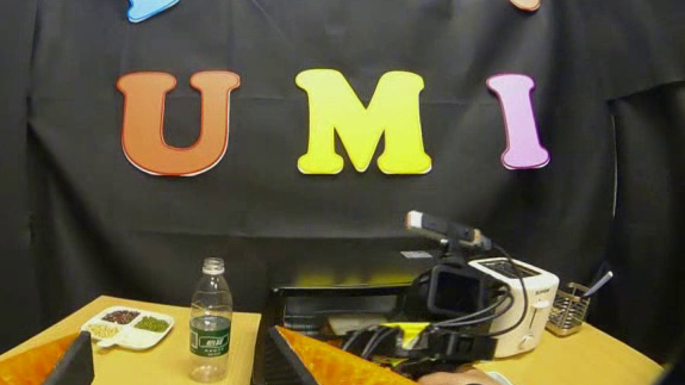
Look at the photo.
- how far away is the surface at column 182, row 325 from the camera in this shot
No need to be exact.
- 0.64 m
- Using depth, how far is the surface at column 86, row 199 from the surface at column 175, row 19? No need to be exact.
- 0.57 m
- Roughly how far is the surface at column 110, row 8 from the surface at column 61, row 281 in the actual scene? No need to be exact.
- 0.85 m
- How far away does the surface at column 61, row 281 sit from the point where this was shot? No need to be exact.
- 0.75 m
